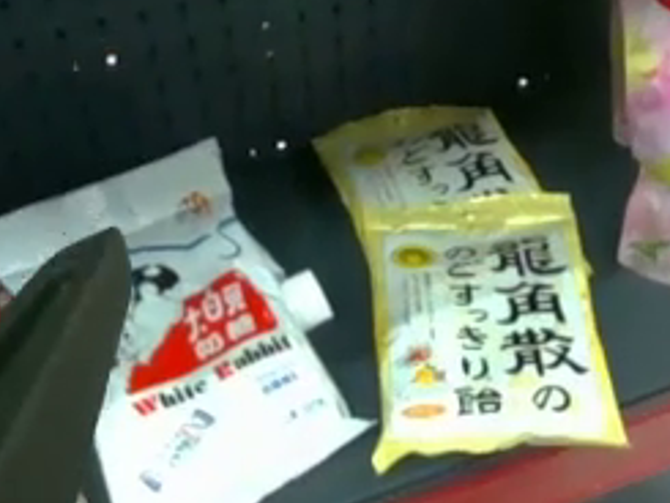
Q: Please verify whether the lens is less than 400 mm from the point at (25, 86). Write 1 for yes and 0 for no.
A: 0
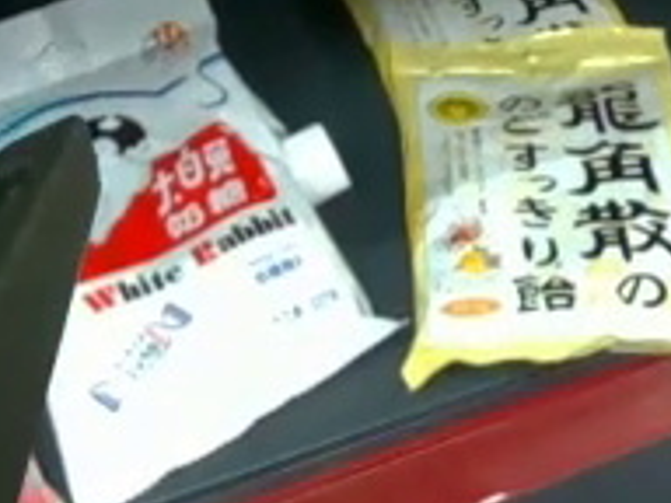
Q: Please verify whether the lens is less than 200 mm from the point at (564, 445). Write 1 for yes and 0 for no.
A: 0
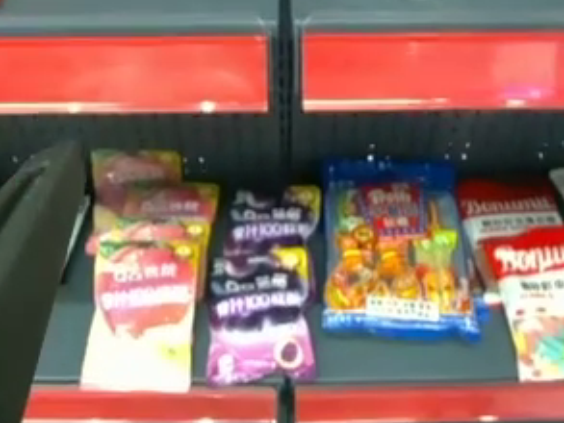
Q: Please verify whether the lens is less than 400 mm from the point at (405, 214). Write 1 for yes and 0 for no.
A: 0
